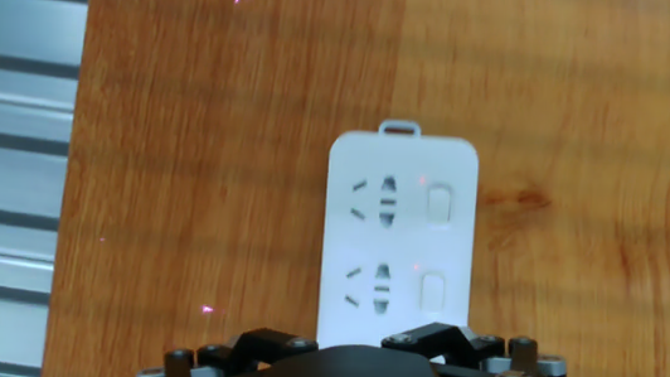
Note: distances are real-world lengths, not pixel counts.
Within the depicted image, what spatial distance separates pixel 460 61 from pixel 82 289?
0.233 m

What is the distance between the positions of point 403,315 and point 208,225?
0.113m

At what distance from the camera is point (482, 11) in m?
0.301

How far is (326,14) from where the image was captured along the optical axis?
0.301 meters

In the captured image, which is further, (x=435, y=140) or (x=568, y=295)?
(x=568, y=295)

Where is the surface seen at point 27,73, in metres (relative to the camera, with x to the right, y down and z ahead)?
(-0.161, -0.060, 0.305)

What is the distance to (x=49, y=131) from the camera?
0.305 m

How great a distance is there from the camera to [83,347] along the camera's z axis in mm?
306

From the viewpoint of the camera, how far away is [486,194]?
30.4 centimetres

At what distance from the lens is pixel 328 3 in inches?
11.85

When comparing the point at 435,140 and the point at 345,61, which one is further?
the point at 345,61

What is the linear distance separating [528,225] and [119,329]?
0.225m

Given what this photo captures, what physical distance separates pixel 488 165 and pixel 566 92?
0.187 ft

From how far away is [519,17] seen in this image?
301mm

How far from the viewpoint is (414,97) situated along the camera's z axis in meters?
0.302

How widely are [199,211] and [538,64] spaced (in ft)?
0.645

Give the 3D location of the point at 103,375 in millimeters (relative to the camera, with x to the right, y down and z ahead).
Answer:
(-122, 99, 307)

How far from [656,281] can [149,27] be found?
0.303 meters

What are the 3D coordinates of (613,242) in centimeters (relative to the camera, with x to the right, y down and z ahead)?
(15.1, 2.9, 30.4)

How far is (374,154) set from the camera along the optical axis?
27.5 cm
